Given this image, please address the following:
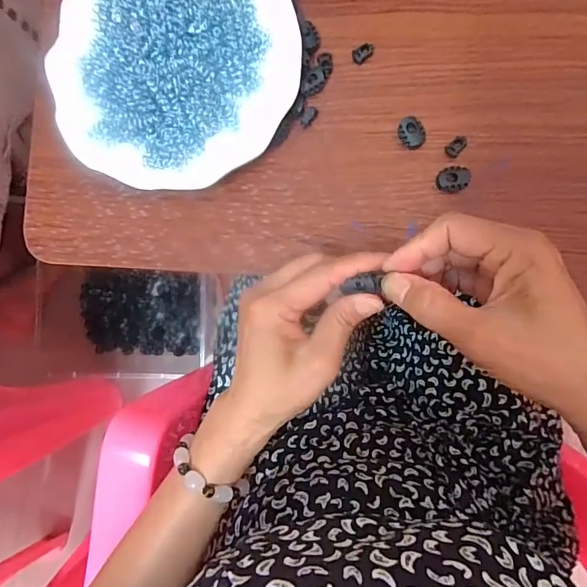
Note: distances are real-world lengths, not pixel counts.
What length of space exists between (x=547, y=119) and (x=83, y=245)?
364 mm

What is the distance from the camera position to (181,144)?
1.053ft

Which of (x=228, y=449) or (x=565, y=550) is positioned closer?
(x=228, y=449)

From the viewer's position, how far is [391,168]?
0.332 meters

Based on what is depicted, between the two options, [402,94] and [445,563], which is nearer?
[445,563]

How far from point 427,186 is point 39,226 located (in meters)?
0.308

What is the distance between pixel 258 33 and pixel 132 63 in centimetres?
9.4

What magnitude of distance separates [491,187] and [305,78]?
0.157m

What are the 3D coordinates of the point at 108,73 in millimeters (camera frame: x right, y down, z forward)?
(-134, -159, 314)

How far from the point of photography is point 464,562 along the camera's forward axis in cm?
20.9

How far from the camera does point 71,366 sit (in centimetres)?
84.1

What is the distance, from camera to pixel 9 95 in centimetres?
48.9

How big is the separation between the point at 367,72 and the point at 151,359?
727mm

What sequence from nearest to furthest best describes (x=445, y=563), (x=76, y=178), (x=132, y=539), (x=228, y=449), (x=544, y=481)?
(x=445, y=563)
(x=228, y=449)
(x=132, y=539)
(x=76, y=178)
(x=544, y=481)

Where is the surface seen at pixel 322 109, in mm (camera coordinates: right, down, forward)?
(22, -140, 334)

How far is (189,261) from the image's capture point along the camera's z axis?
344 mm

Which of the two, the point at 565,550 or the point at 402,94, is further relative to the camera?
the point at 565,550

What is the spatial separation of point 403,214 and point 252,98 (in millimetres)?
142

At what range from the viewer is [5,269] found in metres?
0.828

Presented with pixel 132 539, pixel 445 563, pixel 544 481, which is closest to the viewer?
pixel 445 563

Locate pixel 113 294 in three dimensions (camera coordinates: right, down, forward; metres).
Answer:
(-0.358, 0.001, 0.870)

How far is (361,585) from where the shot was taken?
7.62 inches

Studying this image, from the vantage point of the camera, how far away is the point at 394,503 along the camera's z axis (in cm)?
31.9
